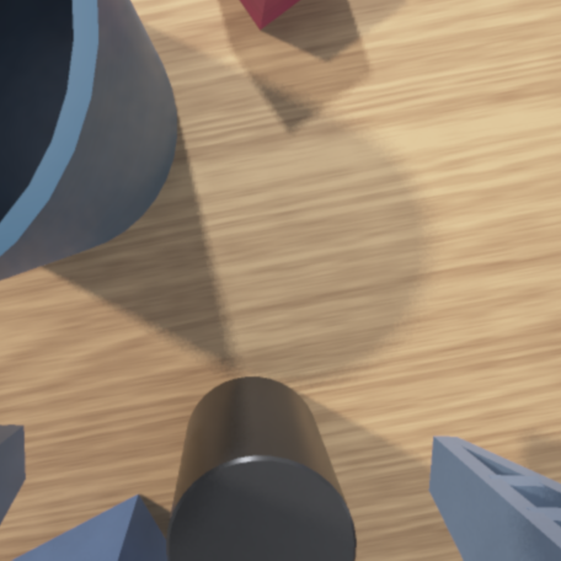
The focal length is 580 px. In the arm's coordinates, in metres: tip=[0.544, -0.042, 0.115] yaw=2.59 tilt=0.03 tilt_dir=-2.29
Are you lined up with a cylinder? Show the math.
Cylinder: pixel (257, 481)
Going straight down, the gripper lands at: (228, 356)
Error right in the picture ~ 0.007 m
Error up in the picture ~ -0.012 m
Picture right, in the arm's axes = (cos(yaw), sin(yaw)) = (cos(2.59), sin(2.59)) = (-0.852, 0.524)
Picture up, in the arm's axes = (-sin(yaw), cos(yaw)) = (-0.524, -0.852)
Move = error right * picture right + error up * picture up = 0.007 * (-0.852, 0.524) + (-0.012) * (-0.524, -0.852) = (0.000, 0.014) m
Goal = tip + move = (0.544, -0.042) + (0.000, 0.014) = (0.544, -0.028) m
Distance to move = sqrt(0.000**2 + 0.014**2) = 0.014 m
Lined up (within 0.02 m)? 0.014 < 0.02, so yes
